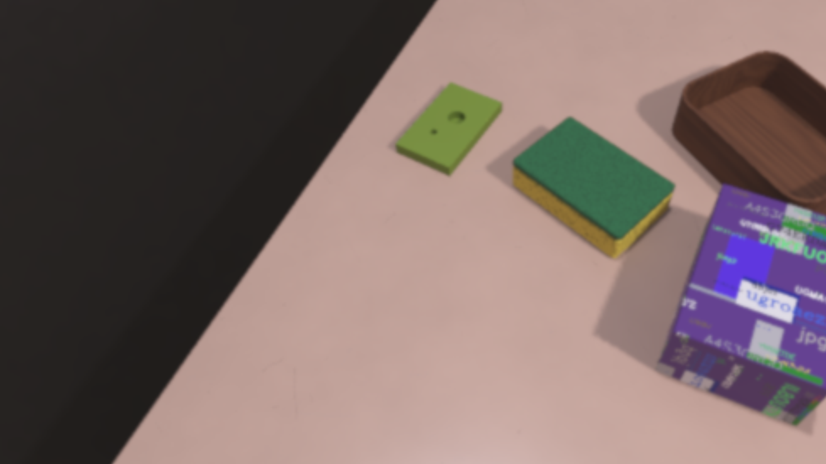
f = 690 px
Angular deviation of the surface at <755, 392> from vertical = 0°
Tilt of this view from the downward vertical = 37°
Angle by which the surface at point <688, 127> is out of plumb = 0°
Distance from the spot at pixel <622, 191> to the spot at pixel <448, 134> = 6 inches
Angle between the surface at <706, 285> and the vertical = 90°
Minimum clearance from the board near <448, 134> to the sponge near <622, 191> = 2 inches
